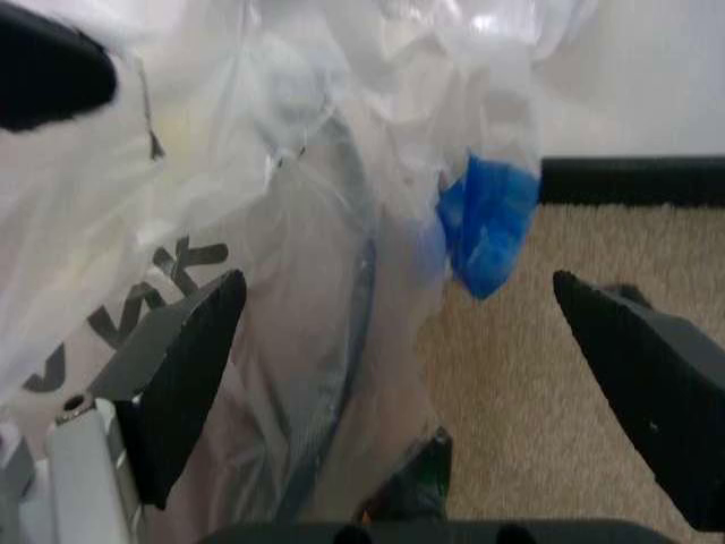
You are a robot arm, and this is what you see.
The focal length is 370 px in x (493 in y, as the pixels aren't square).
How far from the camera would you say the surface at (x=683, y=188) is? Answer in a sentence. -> The distance from the camera to the surface at (x=683, y=188) is 0.375m.
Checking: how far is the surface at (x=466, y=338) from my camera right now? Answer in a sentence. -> Relative to the camera, the surface at (x=466, y=338) sits at a depth of 0.388m.
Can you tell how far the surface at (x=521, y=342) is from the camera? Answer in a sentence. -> The depth of the surface at (x=521, y=342) is 0.372m.
